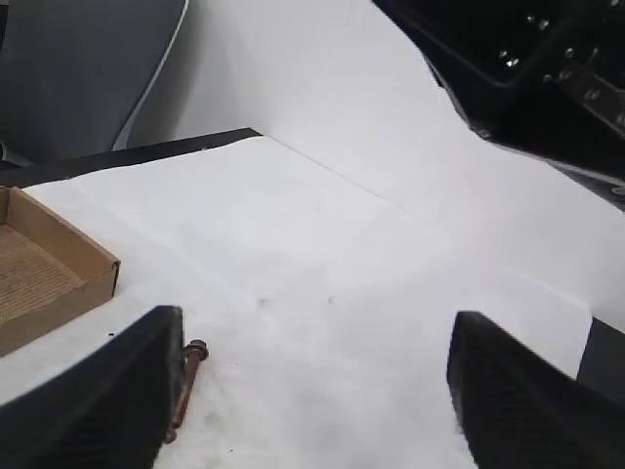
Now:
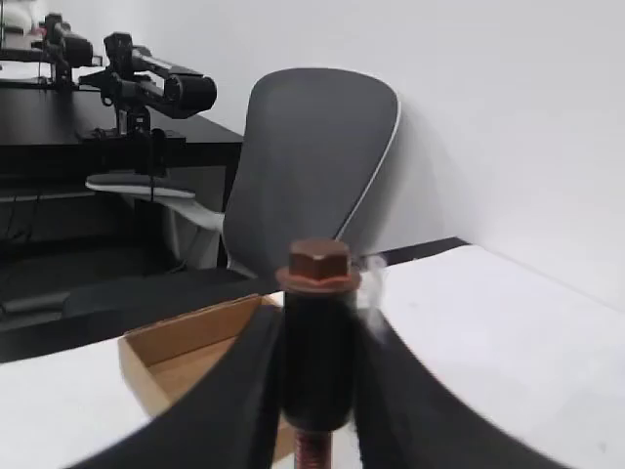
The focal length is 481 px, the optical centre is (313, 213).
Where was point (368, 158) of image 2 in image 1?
[158, 39]
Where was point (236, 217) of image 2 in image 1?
[8, 98]
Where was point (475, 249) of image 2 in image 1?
[263, 140]
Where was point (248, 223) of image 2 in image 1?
[24, 106]
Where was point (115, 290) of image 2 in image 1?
out of view
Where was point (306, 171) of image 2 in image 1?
[89, 48]
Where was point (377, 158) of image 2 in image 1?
[167, 39]
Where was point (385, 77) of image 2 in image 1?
out of view
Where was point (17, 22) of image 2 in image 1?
out of view
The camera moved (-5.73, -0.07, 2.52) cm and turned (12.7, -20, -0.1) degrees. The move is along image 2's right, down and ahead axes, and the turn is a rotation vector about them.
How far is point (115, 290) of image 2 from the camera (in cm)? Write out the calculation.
Match in image 1: out of view, so can't triangulate
Depth ~ 110.5 cm
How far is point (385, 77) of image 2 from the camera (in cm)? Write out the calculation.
Match in image 1: out of view, so can't triangulate
Depth ~ 96.0 cm
